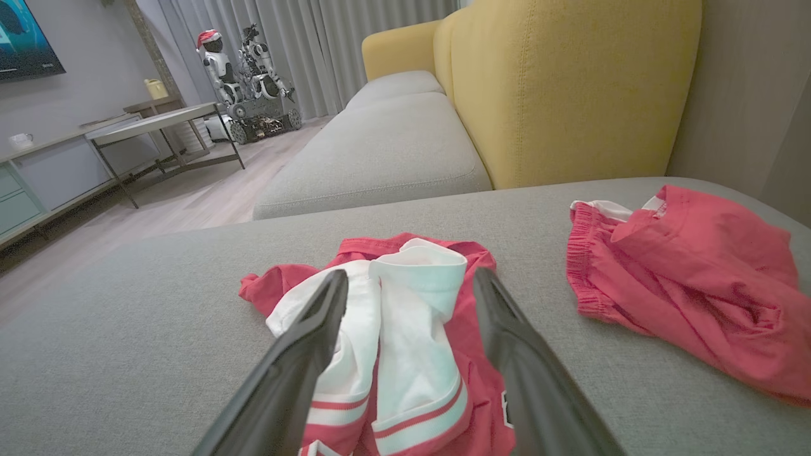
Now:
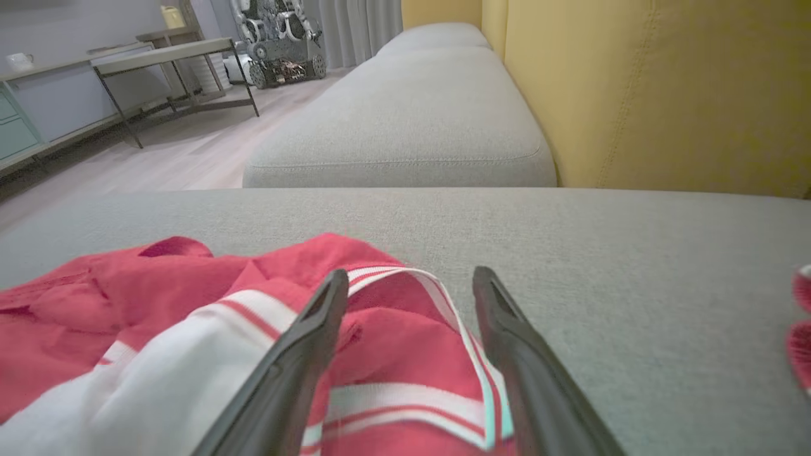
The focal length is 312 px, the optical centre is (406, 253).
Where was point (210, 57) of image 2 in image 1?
[194, 120]
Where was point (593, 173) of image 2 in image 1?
[511, 181]
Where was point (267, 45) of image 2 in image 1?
[246, 105]
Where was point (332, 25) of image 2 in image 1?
[303, 81]
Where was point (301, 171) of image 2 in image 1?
[300, 204]
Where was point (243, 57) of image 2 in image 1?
[224, 117]
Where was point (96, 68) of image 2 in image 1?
[93, 141]
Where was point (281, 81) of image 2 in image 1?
[261, 135]
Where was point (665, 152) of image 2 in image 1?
[552, 159]
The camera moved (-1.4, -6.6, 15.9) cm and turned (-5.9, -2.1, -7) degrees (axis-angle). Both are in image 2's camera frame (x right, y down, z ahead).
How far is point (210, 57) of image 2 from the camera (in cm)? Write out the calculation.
In image 1: (194, 120)
Lens distortion: small
With the camera's turn undone = (194, 120) rotated by (5.9, 2.1, 7) degrees = (219, 58)
Parallax in x = 219 - 210 = 9 px, too small to triangulate
Depth ≈ 268.8 cm
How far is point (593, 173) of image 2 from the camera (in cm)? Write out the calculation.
In image 1: (511, 181)
Lens distortion: small
With the camera's turn undone = (511, 181) rotated by (5.9, 2.1, 7) degrees = (537, 160)
Parallax in x = 537 - 593 = -56 px
Pixels from centre = 537 - 406 = 131 px
Depth = (focal length * move right - pixels from centre * move ahead) / parallax = (312 * (-1.4) - 131 * 15.9) / (-56) = (-436.8 - 2082.9) / (-56) = -2519.7 / (-56) = 45.0 cm
